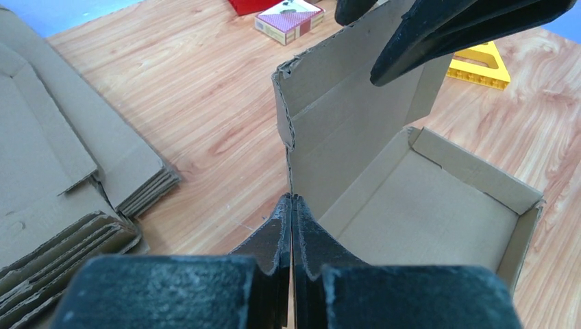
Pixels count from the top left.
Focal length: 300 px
A stop to keep the yellow plastic triangle at column 490, row 75 from being shoved away by the gripper should go on which side of the yellow plastic triangle at column 490, row 75, left or right, in the camera's view?
(1) left (2) right
2
If this picture were projected onto a translucent screen, which side would the box at column 416, row 205 be on for someone watching from behind it: left or right?
(1) left (2) right
1
